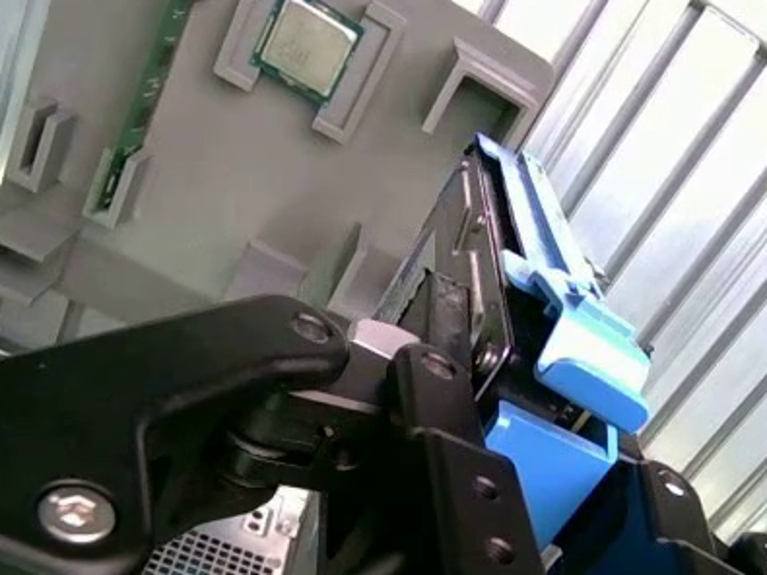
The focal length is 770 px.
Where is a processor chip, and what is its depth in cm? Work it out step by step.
Pixel: (307, 41)
Edges: (269, 24), (347, 63)
Size in the image = √((347 - 269)² + (63 - 24)²) = 87 px
Physical size ≈ 3.6 cm
Distance = focal length × physical size / size in the image = 770 × 3.6 / 87 = 31.9 cm
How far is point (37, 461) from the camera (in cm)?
7.0
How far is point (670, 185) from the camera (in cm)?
38.4
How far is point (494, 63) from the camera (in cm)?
33.3
